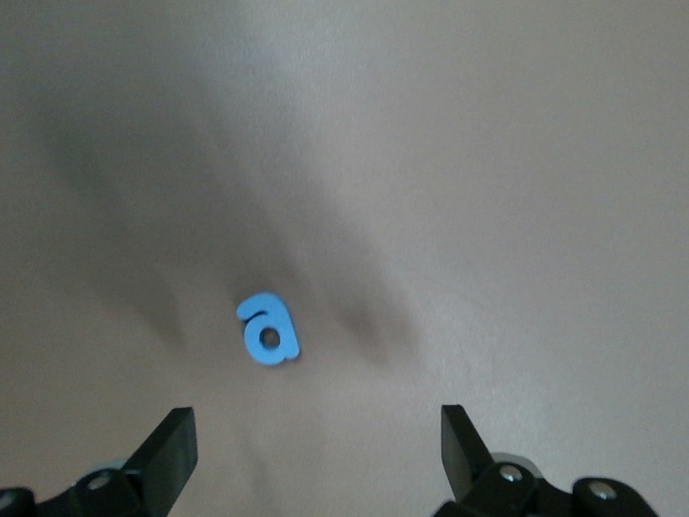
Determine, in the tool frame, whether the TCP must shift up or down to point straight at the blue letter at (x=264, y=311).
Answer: up
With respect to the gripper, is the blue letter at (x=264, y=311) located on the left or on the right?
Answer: left
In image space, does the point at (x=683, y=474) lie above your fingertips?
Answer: no
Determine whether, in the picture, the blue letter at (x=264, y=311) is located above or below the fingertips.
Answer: above
